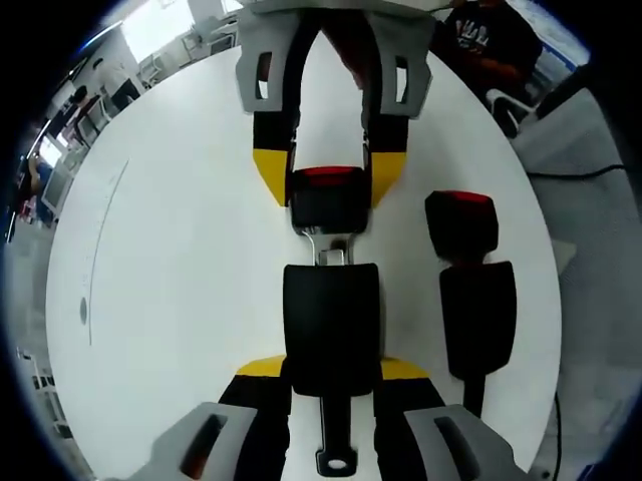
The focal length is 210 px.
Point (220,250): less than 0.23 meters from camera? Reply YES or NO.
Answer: YES
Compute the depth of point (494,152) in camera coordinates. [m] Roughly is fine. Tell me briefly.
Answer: From the viewpoint of this photo, point (494,152) is 0.16 meters away.
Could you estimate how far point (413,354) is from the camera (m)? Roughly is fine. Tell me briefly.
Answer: Along the camera's viewing axis, point (413,354) is 0.12 meters out.
